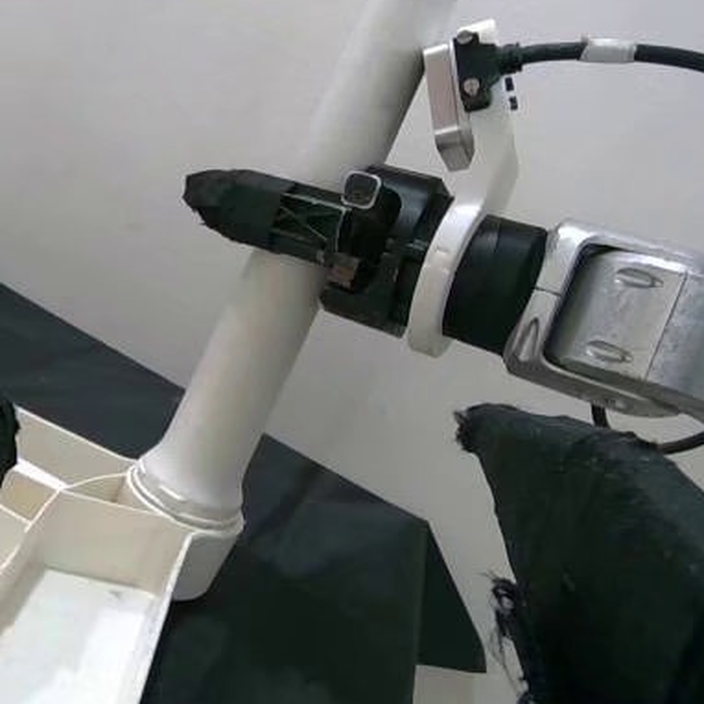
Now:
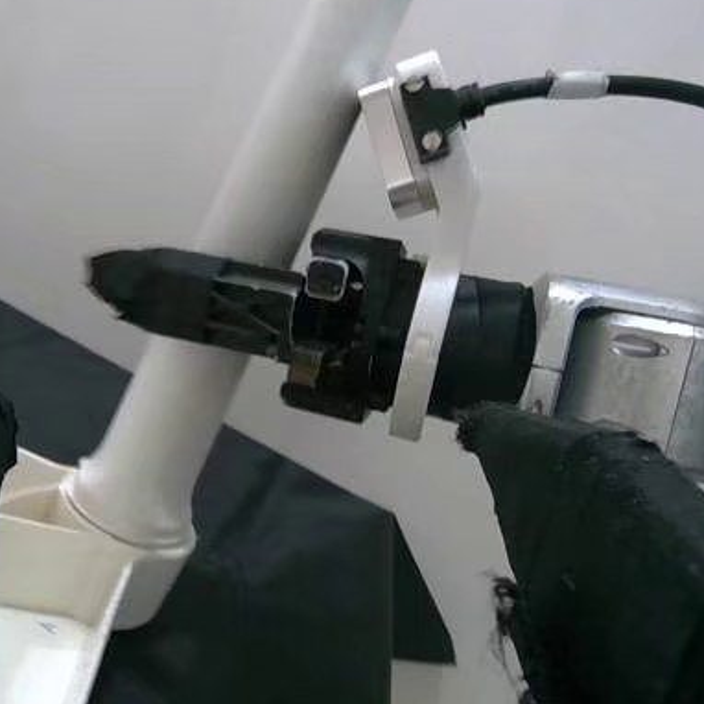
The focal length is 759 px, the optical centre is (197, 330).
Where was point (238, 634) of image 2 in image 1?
[272, 620]
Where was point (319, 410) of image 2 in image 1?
moved
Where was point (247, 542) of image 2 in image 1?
[283, 541]
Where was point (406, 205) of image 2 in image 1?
moved
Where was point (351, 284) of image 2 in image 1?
moved
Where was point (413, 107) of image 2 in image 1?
moved
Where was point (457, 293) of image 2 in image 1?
moved
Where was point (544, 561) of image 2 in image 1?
on the gripper
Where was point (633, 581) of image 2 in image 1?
on the gripper
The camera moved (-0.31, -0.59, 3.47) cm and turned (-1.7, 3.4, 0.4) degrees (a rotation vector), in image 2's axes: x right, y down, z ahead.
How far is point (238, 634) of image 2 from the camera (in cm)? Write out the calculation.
Same point in image 1: (272, 620)
Lens distortion: small
Corrected for the turn = (272, 620) rotated by (1.7, -3.4, -0.4) degrees = (228, 593)
Disparity in y = 593 - 634 = -41 px
Pixels from centre = 593 - 330 = 263 px
Depth = (focal length * move down - pixels from centre * move ahead) / disparity = (759 * (-0.59) - 263 * 3.47) / (-41) = (-447.81 - 912.61) / (-41) = -1360.42 / (-41) = 33.2 cm
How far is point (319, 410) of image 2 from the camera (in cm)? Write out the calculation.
Same point in image 1: it moved, so can't triangulate
Estimated depth: about 24.2 cm
